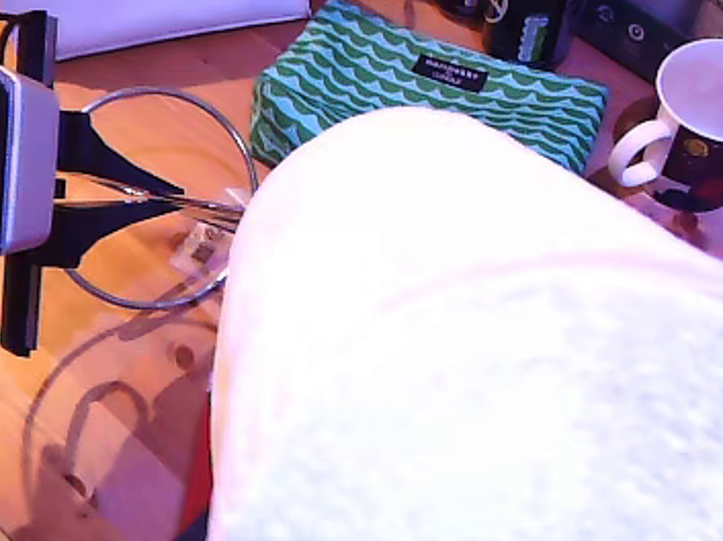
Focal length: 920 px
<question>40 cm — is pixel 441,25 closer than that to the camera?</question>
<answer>No.</answer>
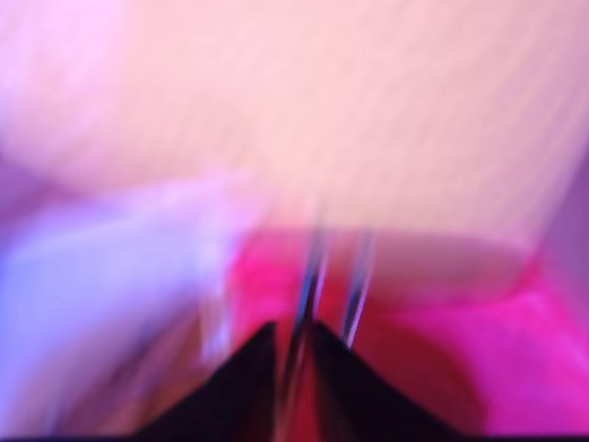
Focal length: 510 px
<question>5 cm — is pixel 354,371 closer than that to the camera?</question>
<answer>No.</answer>
